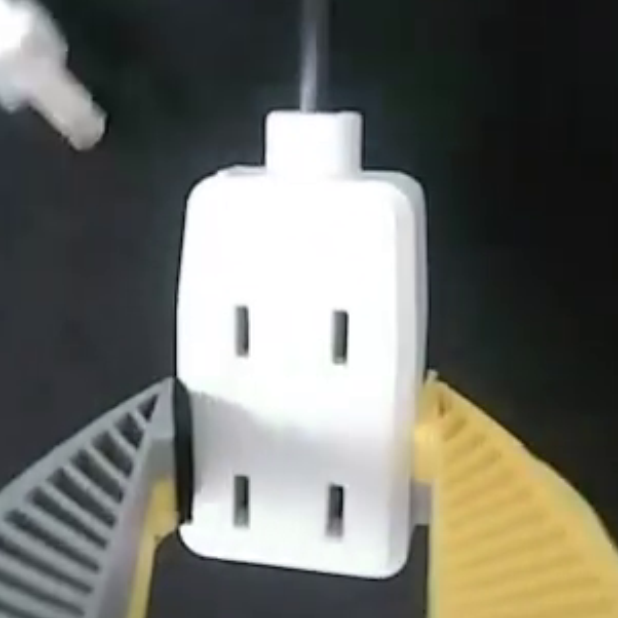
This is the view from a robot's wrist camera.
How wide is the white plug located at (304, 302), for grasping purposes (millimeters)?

Maybe 32 mm.

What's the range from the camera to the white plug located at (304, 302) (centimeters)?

Its depth is about 11.9 cm.

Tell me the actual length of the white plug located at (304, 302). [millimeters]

Around 59 mm long.

